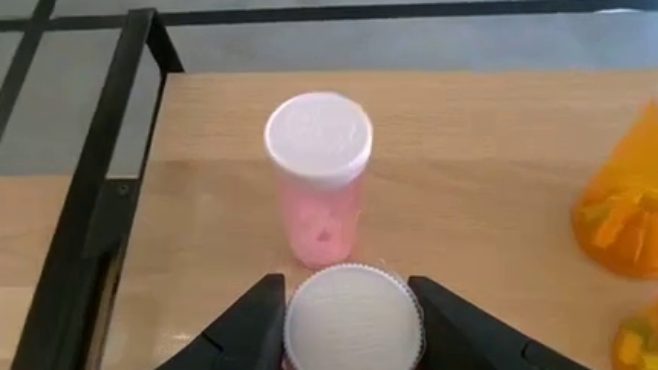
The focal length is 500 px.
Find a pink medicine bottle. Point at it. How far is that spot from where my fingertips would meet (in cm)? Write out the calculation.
Where the fingertips would meet: pixel (350, 306), depth ≈ 11.0 cm
Pink medicine bottle: pixel (319, 126), depth ≈ 12.6 cm
Forward = object depth - fingertip depth = 12.6 - 11.0 = 1.6 cm
Right of the fingertips ≈ -0.6 cm
Down from the fingertips ≈ -4.3 cm
Total distance = √(forward² + right² + down²) = √(1.6² + (-0.6)² + (-4.3)²) = 4.6 cm
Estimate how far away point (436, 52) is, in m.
1.57
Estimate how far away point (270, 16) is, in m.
1.69
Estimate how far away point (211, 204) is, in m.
0.19
